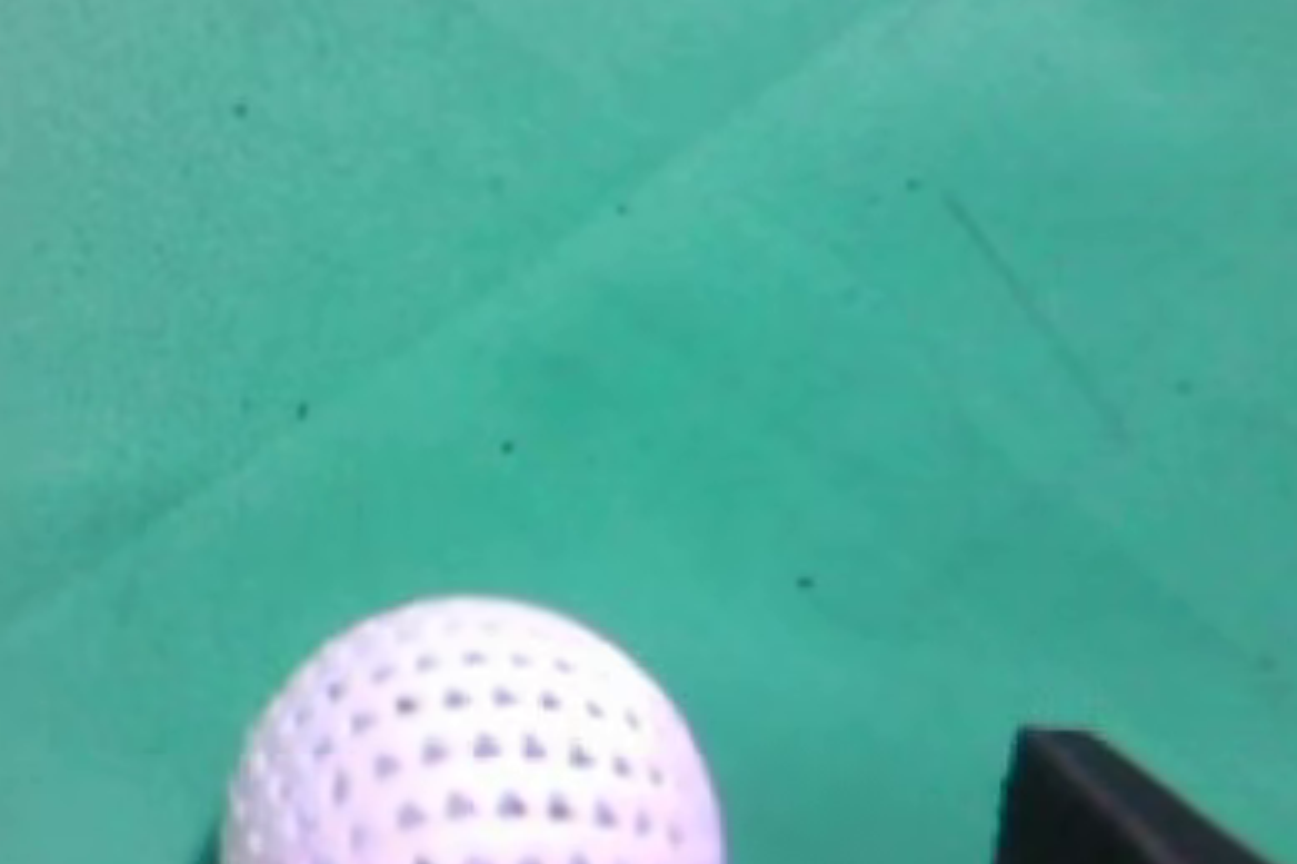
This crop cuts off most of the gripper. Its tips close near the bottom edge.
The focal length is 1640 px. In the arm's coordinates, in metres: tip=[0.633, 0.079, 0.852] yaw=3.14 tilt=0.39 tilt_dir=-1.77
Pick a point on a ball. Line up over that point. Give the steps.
Ball: at (471, 858)
Where the gripper would land: (498, 850)
Error right in the image ≈ -0.003 m
Error up in the image ≈ 0.000 m
Image right, in the arm's axes = (cos(yaw), sin(yaw)) = (cos(3.14), sin(3.14)) = (-1.000, 0.002)
Image up, in the arm's axes = (-sin(yaw), cos(yaw)) = (-0.002, -1.000)
Move = error right × image right + error up × image up = -0.003 × (-1.000, 0.002) + 0.000 × (-0.002, -1.000) = (0.003, 0.000) m
New position = tip + move = (0.633, 0.079) + (0.003, 0.000) = (0.636, 0.079) m
Distance to move = √(0.003² + 0.000²) = 0.003 m
Lined up already (within 0.02 m)? 0.003 < 0.02, so yes
